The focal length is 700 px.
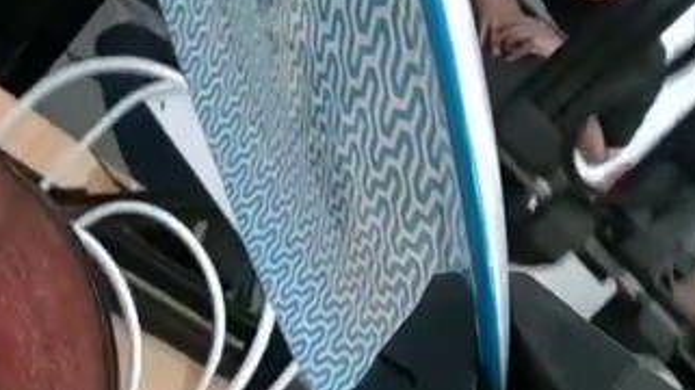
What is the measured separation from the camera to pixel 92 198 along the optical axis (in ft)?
1.954

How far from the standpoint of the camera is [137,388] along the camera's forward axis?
51.9 centimetres

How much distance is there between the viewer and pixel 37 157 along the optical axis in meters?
0.616

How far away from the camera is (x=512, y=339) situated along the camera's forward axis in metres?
0.082

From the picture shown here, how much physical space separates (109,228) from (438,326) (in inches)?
22.02

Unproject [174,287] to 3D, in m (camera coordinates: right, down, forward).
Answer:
(-0.147, 0.078, 0.614)

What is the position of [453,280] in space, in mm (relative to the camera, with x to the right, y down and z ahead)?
(15, 12, 98)

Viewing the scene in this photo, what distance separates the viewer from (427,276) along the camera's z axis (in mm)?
112

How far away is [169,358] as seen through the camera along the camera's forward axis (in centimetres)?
57.0

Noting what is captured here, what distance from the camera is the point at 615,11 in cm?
46.8

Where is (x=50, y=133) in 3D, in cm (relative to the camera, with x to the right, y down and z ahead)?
(-26.8, -5.7, 65.8)

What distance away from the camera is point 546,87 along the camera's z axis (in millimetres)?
492

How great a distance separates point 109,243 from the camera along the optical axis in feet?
1.941
